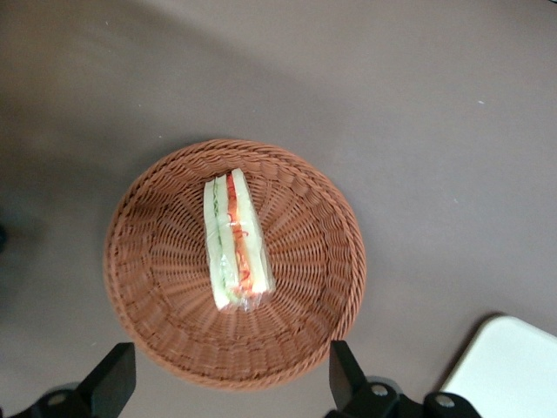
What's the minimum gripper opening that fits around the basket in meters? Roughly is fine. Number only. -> 0.29
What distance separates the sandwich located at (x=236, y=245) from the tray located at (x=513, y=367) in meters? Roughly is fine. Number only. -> 0.42
